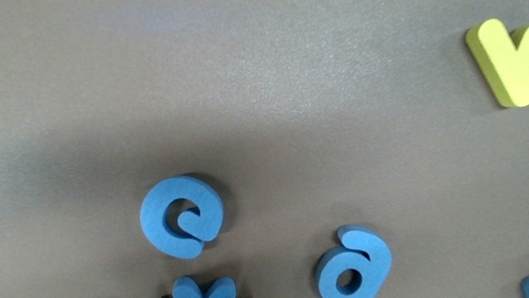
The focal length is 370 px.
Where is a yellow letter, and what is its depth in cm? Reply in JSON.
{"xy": [501, 53], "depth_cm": 12.7}
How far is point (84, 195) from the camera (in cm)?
14.8
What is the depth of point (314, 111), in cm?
14.0
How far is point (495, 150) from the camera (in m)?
0.140
